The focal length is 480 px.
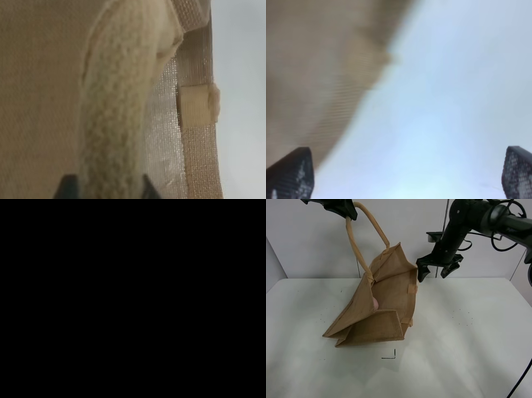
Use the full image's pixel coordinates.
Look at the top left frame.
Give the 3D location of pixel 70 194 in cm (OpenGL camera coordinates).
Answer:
(-1.4, -2.1, -10.7)

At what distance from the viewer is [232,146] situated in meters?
0.531

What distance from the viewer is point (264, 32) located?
0.577 metres

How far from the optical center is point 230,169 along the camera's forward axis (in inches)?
20.66

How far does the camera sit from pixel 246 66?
55.9 centimetres

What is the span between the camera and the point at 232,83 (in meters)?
0.547

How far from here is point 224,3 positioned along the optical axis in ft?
1.849

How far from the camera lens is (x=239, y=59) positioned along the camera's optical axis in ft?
1.827

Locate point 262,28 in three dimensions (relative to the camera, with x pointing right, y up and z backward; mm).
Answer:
(148, 82, -577)

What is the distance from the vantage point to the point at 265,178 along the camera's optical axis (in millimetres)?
540
